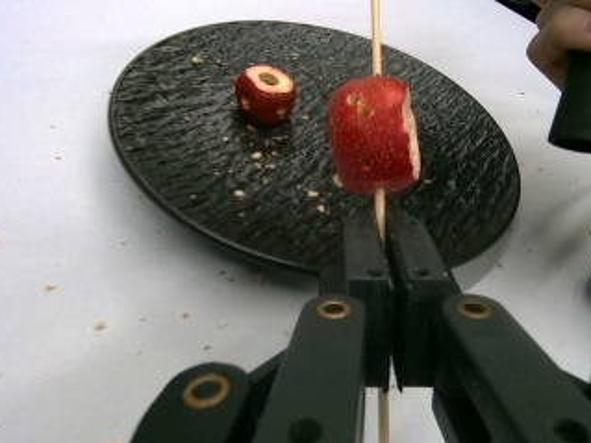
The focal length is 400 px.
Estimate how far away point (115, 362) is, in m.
0.129
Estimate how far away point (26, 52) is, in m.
0.225
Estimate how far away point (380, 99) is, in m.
0.082
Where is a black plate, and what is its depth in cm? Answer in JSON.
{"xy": [188, 143], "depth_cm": 18.4}
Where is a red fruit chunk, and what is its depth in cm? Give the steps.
Location: (375, 152)
Edges: (366, 79), (380, 187)
Span in pixels = √((380 − 366)² + (187 − 79)²) = 109 px
Physical span ≈ 2.3 cm
Distance = focal length × physical span / span in pixels = 400 × 2.3 / 109 = 8.4 cm
